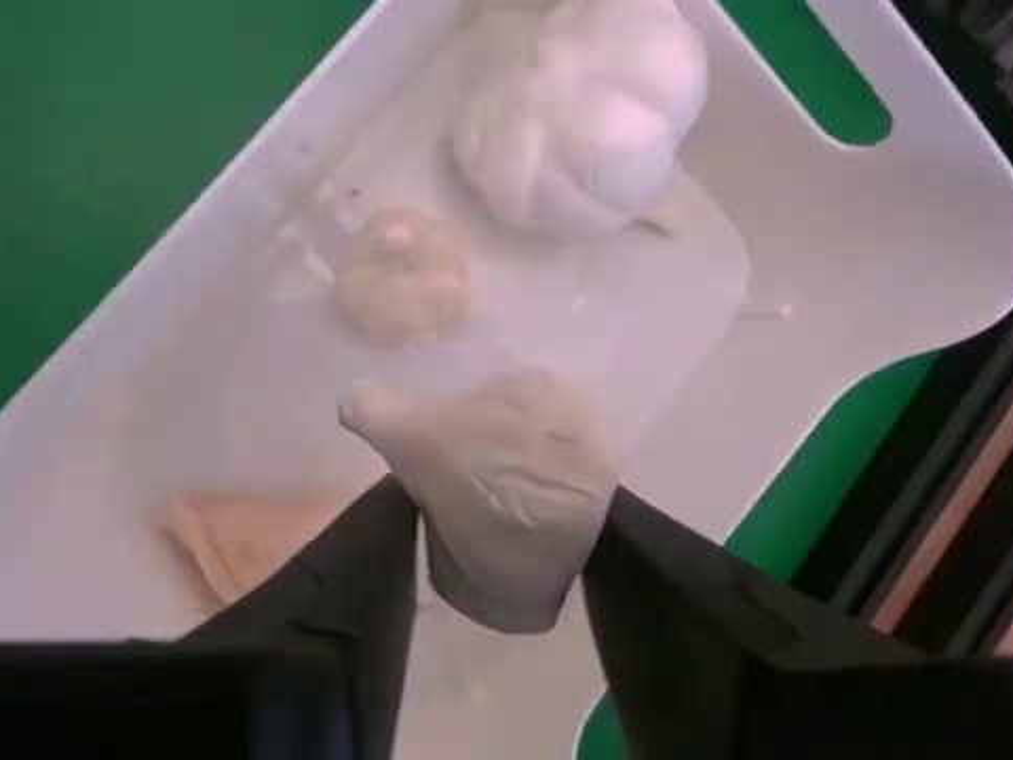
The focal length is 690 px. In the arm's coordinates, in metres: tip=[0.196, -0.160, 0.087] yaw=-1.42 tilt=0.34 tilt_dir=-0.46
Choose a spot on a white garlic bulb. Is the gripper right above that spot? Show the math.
White garlic bulb: at (499, 486)
Going straight down, the gripper lands at: (503, 499)
Error right in the picture ≈ -0.008 m
Error up in the picture ≈ 0.007 m
Picture right, in the arm's axes = (cos(yaw), sin(yaw)) = (cos(-1.42), sin(-1.42)) = (0.150, -0.989)
Picture up, in the arm's axes = (-sin(yaw), cos(yaw)) = (0.989, 0.150)
Move = error right * picture right + error up * picture up = -0.008 * (0.150, -0.989) + 0.007 * (0.989, 0.150) = (0.006, 0.009) m
Goal = tip + move = (0.196, -0.160) + (0.006, 0.009) = (0.202, -0.151) m
Distance to move = sqrt(0.006^2 + 0.009^2) = 0.011 m
Lined up (within 0.02 m)? 0.011 < 0.02, so yes
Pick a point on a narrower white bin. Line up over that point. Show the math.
Narrower white bin: at (859, 233)
Going straight down, the gripper lands at: (503, 499)
Error right in the picture ≈ 0.105 m
Error up in the picture ≈ 0.051 m
Picture right, in the arm's axes = (cos(yaw), sin(yaw)) = (cos(-1.42), sin(-1.42)) = (0.150, -0.989)
Picture up, in the arm's axes = (-sin(yaw), cos(yaw)) = (0.989, 0.150)
Move = error right * picture right + error up * picture up = 0.105 * (0.150, -0.989) + 0.051 * (0.989, 0.150) = (0.066, -0.096) m
Goal = tip + move = (0.196, -0.160) + (0.066, -0.096) = (0.262, -0.256) m
Distance to move = sqrt(0.066^2 + (-0.096)^2) = 0.116 m
Already lined up (within 0.02 m)? 0.116 >= 0.02, so no
